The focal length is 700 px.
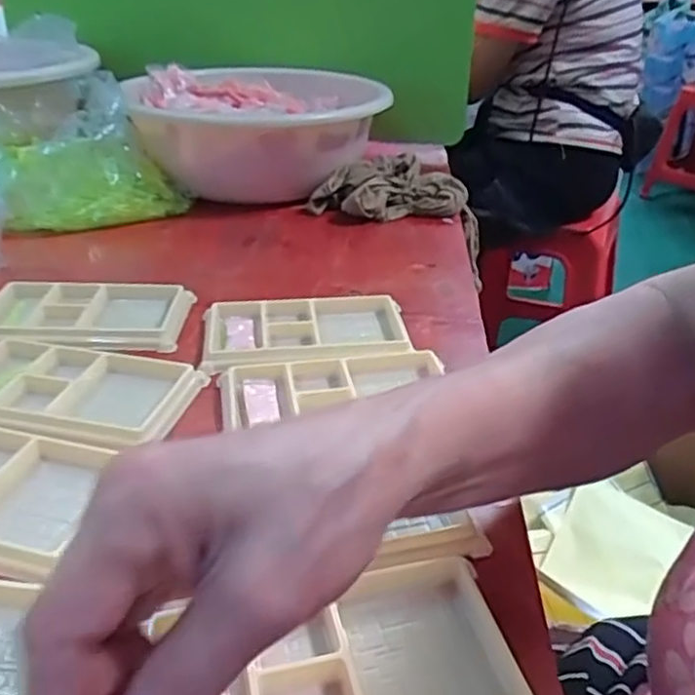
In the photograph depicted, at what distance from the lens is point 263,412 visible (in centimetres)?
40.8

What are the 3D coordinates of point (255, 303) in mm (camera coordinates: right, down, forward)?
(-64, -31, 489)

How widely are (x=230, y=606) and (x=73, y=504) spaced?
186 millimetres

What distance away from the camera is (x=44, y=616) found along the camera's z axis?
16.9 centimetres

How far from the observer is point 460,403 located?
0.23 m

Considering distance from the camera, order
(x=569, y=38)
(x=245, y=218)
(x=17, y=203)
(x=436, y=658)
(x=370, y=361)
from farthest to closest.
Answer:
(x=569, y=38) > (x=245, y=218) > (x=17, y=203) > (x=370, y=361) > (x=436, y=658)

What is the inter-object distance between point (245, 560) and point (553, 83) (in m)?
1.23

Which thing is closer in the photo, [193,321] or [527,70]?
[193,321]

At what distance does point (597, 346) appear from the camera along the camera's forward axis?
0.29 meters

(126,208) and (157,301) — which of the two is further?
(126,208)

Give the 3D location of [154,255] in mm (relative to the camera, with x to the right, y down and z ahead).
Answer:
(-163, -77, 590)

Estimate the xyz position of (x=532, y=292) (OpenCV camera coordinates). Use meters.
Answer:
(0.577, -0.170, 2.170)

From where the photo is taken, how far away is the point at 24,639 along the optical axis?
0.17 meters

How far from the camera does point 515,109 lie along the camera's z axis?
1.26 m

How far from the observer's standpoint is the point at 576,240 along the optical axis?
1.30 m

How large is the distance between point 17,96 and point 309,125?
287mm

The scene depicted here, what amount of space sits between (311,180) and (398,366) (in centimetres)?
31.6

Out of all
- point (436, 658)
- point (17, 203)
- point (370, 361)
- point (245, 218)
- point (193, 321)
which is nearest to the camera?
point (436, 658)

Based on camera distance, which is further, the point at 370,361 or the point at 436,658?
the point at 370,361

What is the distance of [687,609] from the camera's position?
26.0 centimetres

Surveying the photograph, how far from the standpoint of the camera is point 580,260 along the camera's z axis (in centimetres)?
131.0

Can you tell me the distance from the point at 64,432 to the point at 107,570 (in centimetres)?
21.8

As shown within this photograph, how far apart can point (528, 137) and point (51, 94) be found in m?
0.83
